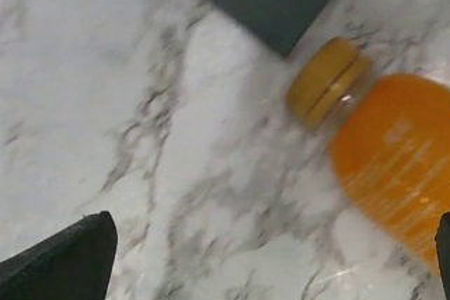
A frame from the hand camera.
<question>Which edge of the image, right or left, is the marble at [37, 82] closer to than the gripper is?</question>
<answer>Left.</answer>
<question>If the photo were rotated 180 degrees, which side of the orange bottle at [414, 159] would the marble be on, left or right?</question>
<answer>Right.</answer>
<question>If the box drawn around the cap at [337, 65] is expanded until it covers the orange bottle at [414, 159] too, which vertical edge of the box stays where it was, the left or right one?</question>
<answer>Left.</answer>
